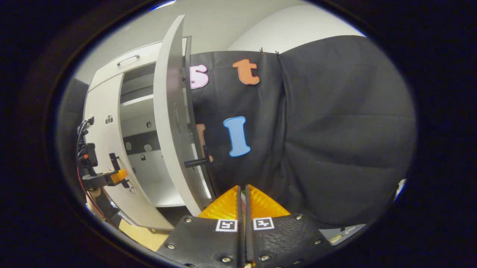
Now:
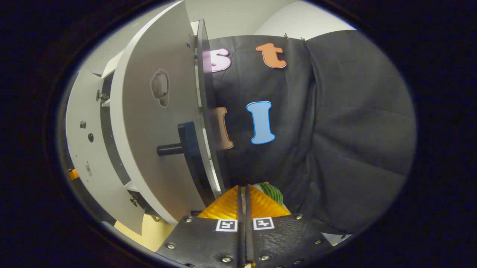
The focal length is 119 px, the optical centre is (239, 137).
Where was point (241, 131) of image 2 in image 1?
[220, 146]
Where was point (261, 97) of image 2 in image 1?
[237, 113]
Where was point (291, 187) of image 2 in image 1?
[271, 192]
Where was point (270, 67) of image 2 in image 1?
[244, 83]
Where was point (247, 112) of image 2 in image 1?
[224, 128]
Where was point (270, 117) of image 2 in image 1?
[245, 131]
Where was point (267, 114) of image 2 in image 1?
[242, 128]
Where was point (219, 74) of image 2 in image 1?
[198, 91]
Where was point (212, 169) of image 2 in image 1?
[203, 180]
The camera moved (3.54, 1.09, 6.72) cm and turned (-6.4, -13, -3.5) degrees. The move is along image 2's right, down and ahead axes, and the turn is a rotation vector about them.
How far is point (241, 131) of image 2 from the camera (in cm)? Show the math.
Match in image 1: (220, 146)
Lens distortion: small
With the camera's turn undone = (220, 146) rotated by (6.4, 13, 3.5) degrees = (247, 132)
Shift in x = 247 - 241 = 6 px, too small to triangulate
Depth by eye: about 75.8 cm
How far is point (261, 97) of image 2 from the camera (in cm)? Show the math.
Match in image 1: (237, 113)
Lens distortion: too large to triangulate
Depth by eye: about 72.4 cm
